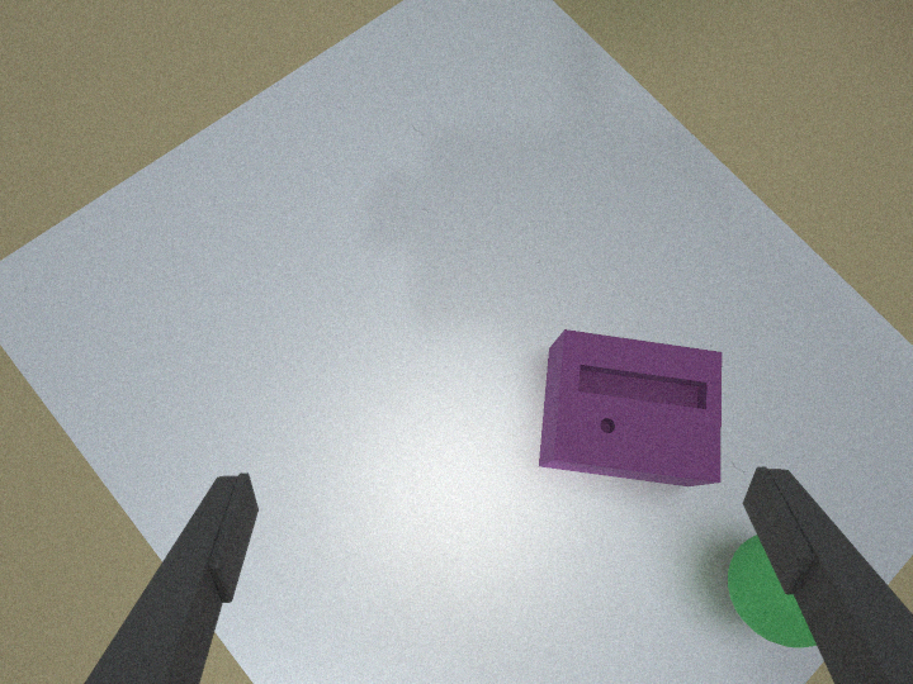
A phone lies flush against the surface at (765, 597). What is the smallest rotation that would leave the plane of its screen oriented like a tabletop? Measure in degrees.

approximately 52 deg

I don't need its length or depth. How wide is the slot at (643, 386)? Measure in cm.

approximately 1 cm

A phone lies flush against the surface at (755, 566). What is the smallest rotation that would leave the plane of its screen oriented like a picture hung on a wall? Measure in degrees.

approximately 26 deg

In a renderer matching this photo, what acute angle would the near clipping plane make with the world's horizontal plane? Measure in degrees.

approximately 16 deg

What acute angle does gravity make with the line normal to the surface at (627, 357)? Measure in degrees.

approximately 0 deg

